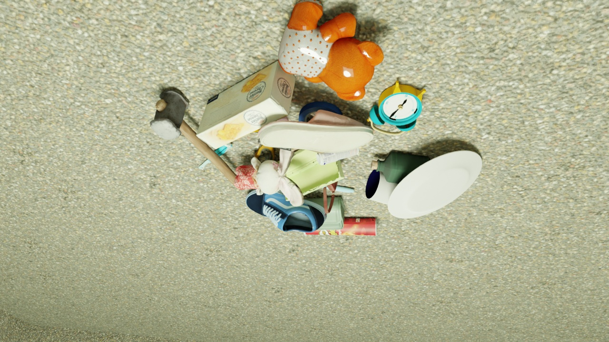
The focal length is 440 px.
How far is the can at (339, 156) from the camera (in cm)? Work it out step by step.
Edges: (316, 158), (358, 153)
Real size across the line of sight ≈ 9.5 cm
Apparent size = √((358 − 316)² + (158 − 153)²) = 42 px
Depth = focal length × real size ÷ apparent size = 440 × 9.5 ÷ 42 = 99.5 cm
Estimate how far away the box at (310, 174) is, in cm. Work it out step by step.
Edges: (284, 174), (343, 174)
Real size across the line of sight ≈ 14.6 cm
Apparent size = 343 − 284 = 59 px
Depth = focal length × real size ÷ apparent size = 440 × 14.6 ÷ 59 = 108.9 cm
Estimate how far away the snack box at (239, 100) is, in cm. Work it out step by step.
Edges: (196, 135), (295, 80)
Real size across the line of sight ≈ 22.7 cm
Apparent size = √((295 − 196)² + (135 − 80)²) = 113 px
Depth = focal length × real size ÷ apparent size = 440 × 22.7 ÷ 113 = 88.4 cm
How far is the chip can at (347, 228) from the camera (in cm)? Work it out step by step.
Edges: (305, 232), (376, 234)
Real size across the line of sight ≈ 20.9 cm
Apparent size = √((376 − 305)² + (234 − 232)²) = 71 px
Depth = focal length × real size ÷ apparent size = 440 × 20.9 ÷ 71 = 129.5 cm
